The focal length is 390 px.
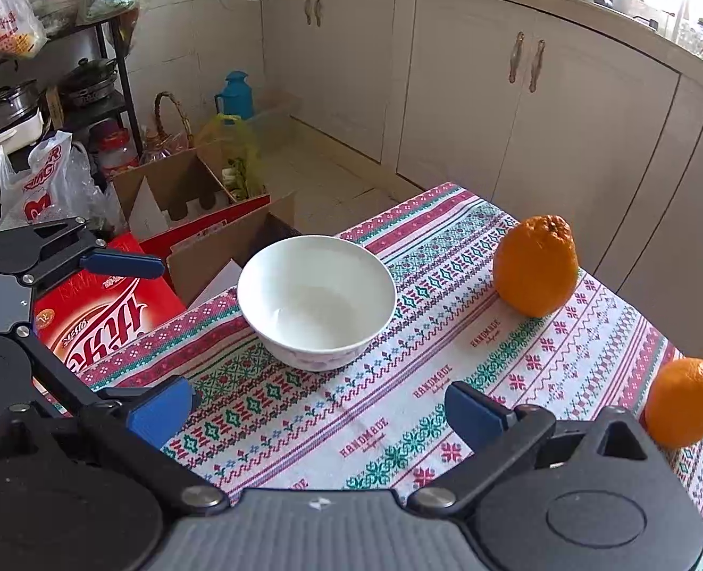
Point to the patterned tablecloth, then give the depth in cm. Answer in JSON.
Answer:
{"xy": [386, 404], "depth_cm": 27.9}

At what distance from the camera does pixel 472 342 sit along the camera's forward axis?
0.324m

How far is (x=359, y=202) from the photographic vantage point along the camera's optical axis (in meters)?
1.415

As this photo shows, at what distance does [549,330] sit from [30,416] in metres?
0.376

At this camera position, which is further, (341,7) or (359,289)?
(341,7)

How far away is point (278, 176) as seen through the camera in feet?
4.939

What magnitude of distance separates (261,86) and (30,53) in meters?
1.135

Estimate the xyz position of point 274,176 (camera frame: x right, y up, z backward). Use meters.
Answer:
(-0.299, 0.432, -1.504)

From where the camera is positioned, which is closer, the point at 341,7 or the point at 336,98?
the point at 341,7

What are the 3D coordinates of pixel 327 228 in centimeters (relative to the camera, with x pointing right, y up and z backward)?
(-7.7, 18.7, -130.2)

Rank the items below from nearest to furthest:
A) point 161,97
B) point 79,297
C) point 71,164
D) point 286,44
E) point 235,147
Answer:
point 79,297 < point 71,164 < point 235,147 < point 161,97 < point 286,44

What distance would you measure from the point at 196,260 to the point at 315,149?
42.62 inches

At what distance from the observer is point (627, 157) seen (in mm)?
728

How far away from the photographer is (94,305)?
1.598 feet

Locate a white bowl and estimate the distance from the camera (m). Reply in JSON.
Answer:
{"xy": [317, 298], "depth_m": 0.323}

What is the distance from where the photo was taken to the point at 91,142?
116.2 centimetres

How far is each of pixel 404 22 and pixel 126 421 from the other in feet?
4.106

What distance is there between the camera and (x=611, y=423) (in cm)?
7.9

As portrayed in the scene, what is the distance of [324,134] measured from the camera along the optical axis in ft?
5.108

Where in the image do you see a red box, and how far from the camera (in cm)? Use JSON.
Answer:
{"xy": [105, 314], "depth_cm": 47.7}
